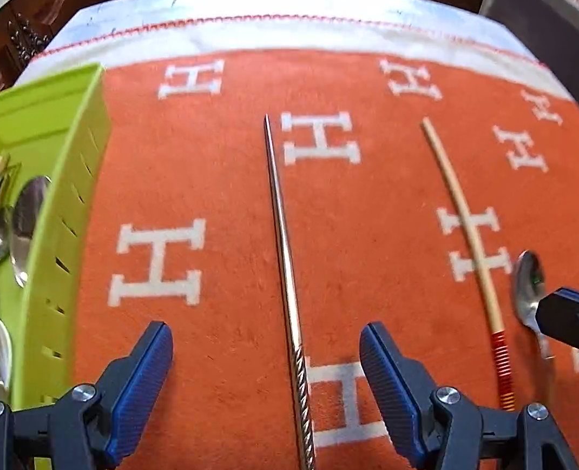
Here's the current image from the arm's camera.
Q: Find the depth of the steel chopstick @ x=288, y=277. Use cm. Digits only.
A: 15.1
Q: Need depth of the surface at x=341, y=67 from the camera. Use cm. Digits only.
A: 23.9
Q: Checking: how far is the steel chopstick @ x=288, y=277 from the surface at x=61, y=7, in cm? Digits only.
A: 72.5
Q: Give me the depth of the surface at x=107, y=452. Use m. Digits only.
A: 0.056
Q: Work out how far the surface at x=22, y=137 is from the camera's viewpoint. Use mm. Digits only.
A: 182
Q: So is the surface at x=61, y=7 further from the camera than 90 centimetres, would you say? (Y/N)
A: N
